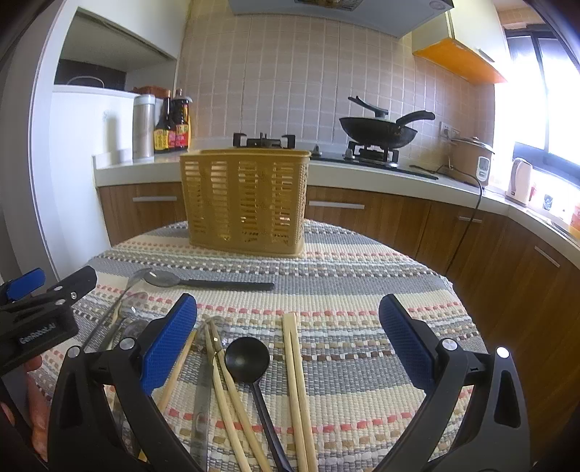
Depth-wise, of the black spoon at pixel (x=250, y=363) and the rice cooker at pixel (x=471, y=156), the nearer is the black spoon.
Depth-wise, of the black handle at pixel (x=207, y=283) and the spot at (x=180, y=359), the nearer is the spot at (x=180, y=359).
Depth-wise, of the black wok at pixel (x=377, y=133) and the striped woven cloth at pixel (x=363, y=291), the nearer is the striped woven cloth.
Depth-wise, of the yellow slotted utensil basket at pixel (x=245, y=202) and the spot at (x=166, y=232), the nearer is the yellow slotted utensil basket at pixel (x=245, y=202).
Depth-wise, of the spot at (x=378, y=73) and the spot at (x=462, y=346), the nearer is the spot at (x=462, y=346).
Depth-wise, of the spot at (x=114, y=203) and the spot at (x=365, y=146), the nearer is the spot at (x=114, y=203).
